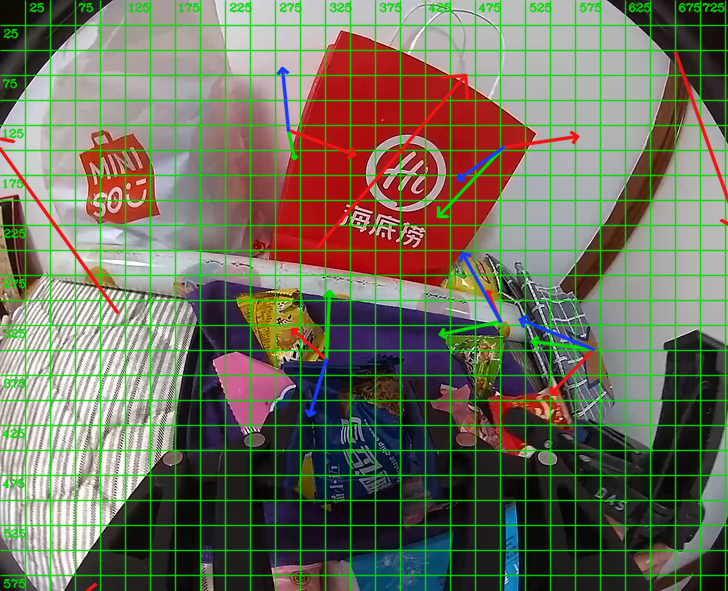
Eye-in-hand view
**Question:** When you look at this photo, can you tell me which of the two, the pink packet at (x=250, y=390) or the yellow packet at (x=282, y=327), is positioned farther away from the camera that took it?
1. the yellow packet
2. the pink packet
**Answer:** 1.

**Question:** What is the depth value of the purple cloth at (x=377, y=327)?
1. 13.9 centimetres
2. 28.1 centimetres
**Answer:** 2.

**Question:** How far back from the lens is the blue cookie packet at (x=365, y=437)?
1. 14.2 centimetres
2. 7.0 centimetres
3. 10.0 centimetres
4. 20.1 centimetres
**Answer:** 3.

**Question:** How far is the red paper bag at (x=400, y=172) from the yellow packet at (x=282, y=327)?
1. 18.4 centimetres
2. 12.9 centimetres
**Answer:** 1.

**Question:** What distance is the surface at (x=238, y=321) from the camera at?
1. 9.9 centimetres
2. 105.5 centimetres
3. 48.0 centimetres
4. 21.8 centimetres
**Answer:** 4.

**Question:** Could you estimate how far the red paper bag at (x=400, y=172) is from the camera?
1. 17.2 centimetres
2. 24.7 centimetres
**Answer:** 2.

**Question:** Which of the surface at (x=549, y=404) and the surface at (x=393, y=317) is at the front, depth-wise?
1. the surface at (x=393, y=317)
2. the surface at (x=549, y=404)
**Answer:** 2.

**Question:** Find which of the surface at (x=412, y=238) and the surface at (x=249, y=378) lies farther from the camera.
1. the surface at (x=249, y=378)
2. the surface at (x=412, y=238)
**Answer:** 2.

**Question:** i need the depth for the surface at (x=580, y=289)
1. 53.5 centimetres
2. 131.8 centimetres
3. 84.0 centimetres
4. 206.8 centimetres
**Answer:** 1.

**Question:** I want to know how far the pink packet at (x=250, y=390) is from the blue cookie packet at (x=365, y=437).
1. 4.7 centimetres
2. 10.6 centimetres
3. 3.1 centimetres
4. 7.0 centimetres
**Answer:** 4.

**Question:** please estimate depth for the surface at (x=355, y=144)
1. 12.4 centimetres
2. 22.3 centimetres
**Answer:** 2.

